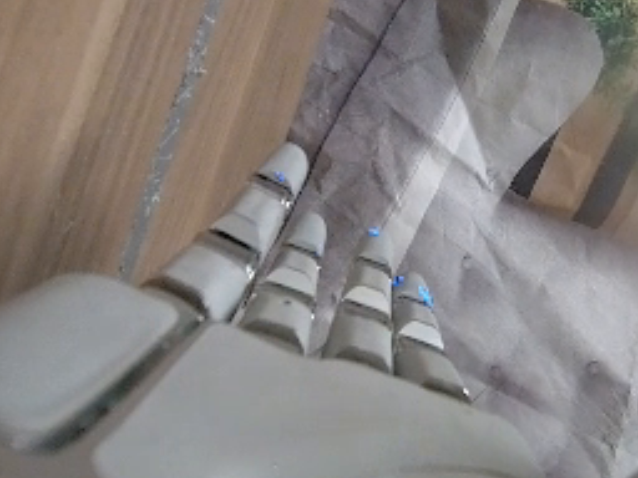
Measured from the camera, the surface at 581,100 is 0.49 meters away.
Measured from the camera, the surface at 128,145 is 0.25 meters away.
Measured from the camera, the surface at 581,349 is 0.51 meters away.
